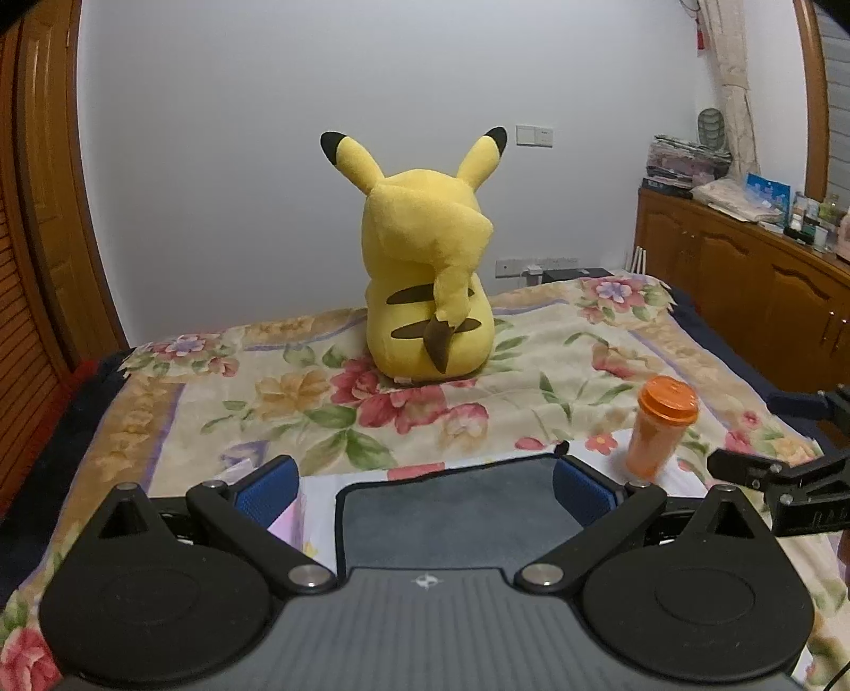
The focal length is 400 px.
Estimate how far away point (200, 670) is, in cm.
3.3
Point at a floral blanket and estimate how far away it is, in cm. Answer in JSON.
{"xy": [558, 351], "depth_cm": 77.4}
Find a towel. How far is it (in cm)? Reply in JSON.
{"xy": [456, 510], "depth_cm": 43.5}
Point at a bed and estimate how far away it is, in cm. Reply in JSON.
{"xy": [159, 403], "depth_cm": 61.3}
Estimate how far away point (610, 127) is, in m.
1.416
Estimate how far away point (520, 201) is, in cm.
157.0
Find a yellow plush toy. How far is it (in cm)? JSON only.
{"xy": [430, 277], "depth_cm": 62.1}
